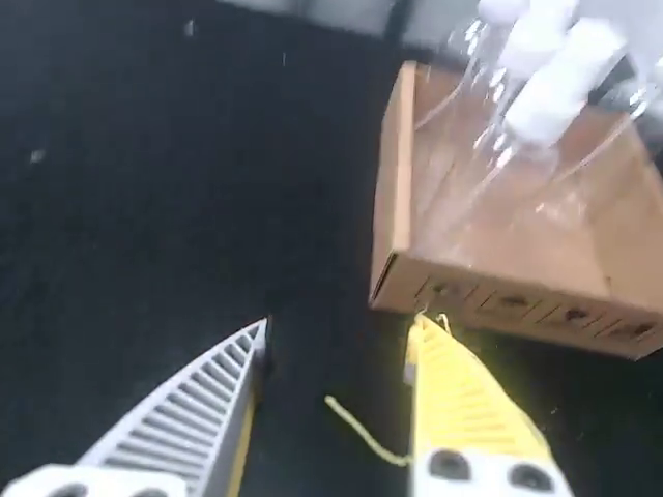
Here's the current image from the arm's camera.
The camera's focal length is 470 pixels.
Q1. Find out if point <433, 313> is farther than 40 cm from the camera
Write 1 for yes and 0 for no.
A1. 0

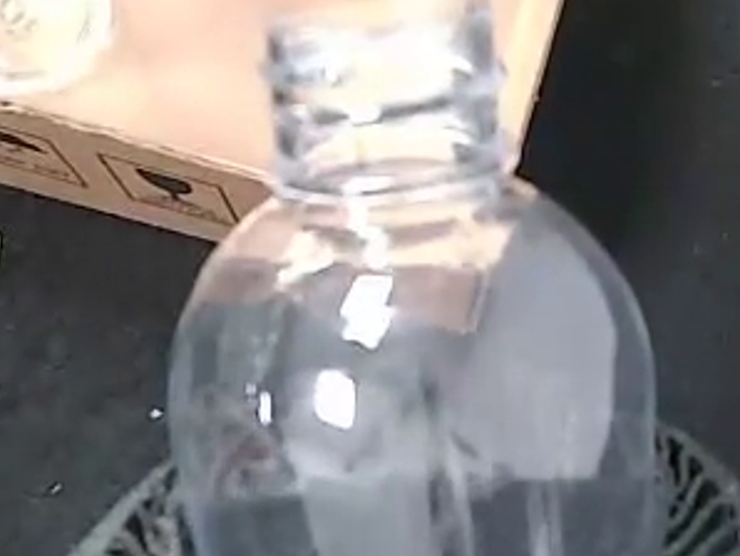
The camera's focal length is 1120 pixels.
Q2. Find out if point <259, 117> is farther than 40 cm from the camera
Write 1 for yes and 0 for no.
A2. 0

